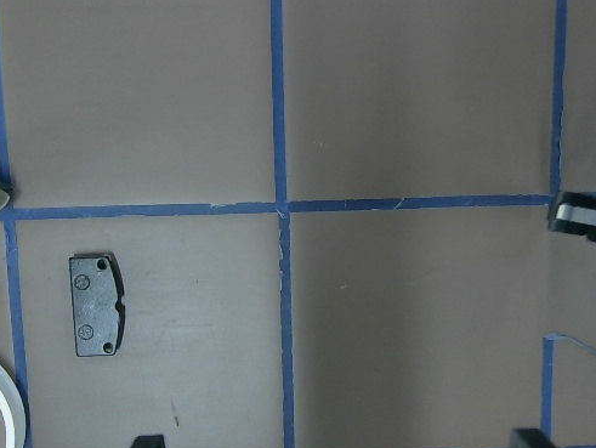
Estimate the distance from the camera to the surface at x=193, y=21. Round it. approx. 19 in
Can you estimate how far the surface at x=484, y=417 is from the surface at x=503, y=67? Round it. approx. 13 in
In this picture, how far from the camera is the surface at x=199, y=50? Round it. approx. 19 in
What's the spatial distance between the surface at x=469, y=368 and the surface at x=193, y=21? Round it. approx. 16 in
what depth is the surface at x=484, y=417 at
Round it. approx. 21 in
